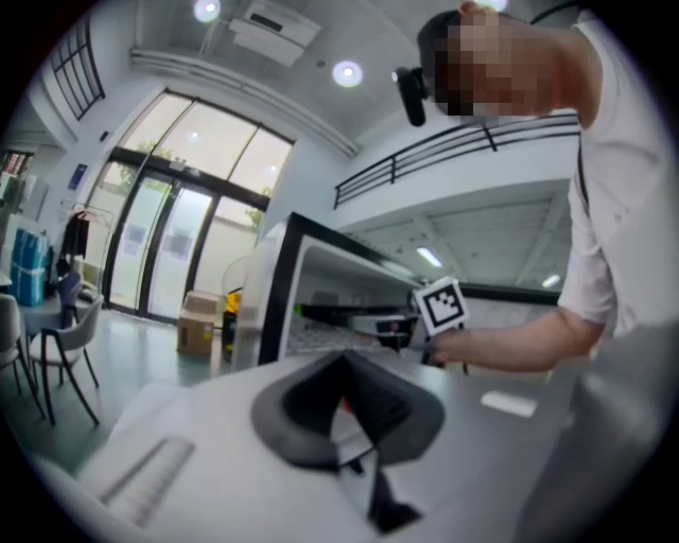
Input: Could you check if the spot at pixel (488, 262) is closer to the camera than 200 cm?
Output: no
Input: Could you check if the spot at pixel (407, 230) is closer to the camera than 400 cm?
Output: yes
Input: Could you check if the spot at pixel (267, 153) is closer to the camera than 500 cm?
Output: yes
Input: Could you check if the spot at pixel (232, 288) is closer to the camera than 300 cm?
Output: yes
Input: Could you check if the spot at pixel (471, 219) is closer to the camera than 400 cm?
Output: yes
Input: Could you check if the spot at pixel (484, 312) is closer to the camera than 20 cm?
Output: no
